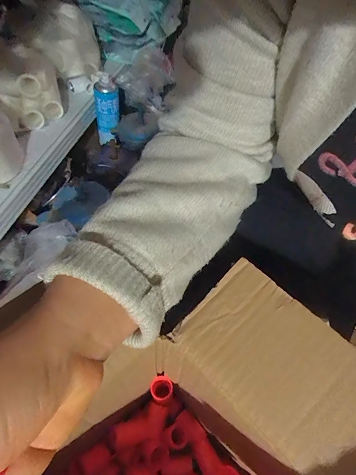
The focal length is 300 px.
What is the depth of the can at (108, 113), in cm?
85.7
